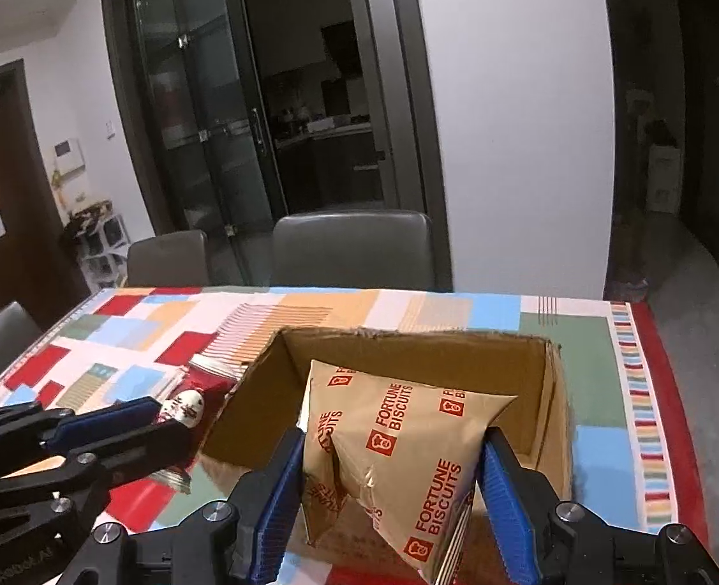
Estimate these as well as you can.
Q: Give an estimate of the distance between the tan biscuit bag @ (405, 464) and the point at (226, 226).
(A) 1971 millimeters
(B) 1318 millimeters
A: (A)
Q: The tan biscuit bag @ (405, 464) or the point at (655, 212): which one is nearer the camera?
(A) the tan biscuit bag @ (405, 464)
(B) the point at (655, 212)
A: (A)
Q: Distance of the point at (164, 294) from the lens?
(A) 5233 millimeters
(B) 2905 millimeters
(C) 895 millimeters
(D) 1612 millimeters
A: (C)
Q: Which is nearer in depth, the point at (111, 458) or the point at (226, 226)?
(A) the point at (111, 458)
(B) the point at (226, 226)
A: (A)
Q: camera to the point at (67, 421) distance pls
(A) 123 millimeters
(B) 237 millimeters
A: (A)
